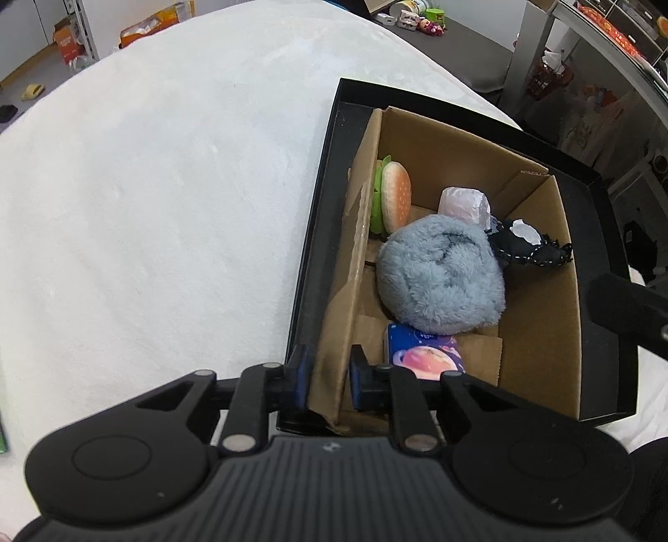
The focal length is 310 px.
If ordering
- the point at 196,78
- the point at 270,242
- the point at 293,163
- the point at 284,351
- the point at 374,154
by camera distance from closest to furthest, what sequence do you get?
the point at 374,154
the point at 284,351
the point at 270,242
the point at 293,163
the point at 196,78

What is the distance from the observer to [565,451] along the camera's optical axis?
4.6 cm

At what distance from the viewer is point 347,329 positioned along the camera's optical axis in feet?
0.41

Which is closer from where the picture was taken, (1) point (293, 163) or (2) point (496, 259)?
(2) point (496, 259)

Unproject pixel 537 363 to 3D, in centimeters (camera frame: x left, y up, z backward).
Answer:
(-14.2, -5.9, -17.4)

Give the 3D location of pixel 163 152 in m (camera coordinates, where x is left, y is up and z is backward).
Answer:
(0.171, 0.129, -0.266)

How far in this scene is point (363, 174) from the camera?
0.552 ft

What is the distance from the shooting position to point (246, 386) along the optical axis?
8.7 centimetres

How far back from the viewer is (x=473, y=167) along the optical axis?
209 mm

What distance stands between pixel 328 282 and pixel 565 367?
0.591 ft

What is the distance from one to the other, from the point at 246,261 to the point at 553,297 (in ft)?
0.74

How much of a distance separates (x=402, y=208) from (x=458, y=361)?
111 mm

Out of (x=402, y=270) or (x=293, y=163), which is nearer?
(x=402, y=270)

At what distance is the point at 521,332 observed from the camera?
19.9cm

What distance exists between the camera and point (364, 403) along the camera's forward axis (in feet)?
0.31

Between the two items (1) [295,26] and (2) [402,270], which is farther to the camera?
(1) [295,26]

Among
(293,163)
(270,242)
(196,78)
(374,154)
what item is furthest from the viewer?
(196,78)

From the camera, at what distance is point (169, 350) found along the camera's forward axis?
20.0 centimetres

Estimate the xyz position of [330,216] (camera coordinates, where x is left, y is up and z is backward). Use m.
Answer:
(0.001, 0.052, -0.258)

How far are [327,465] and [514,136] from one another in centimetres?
40.9

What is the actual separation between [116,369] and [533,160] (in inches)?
20.11

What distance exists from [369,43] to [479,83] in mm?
219

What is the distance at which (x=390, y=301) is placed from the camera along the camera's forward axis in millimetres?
199
